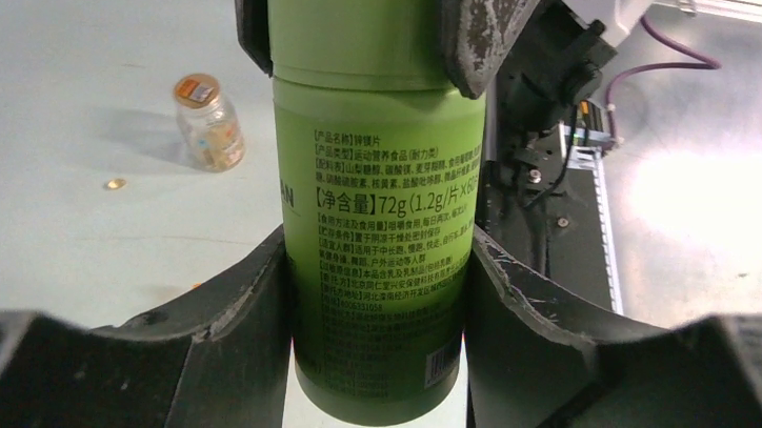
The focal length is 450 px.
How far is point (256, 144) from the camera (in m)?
0.47
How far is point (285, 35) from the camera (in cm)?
9.2
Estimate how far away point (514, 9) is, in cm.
8.5
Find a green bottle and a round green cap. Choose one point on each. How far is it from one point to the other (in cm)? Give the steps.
Green bottle: pixel (378, 125), depth ~ 8.9 cm
Round green cap: pixel (354, 34), depth ~ 8.4 cm
Offset across the image ~ 1.7 cm
Depth offset = 8.9 - 8.4 = 0.5 cm
Total distance = sqrt(offset across the image**2 + depth offset**2) = sqrt(1.7**2 + 0.5**2) = 1.8 cm
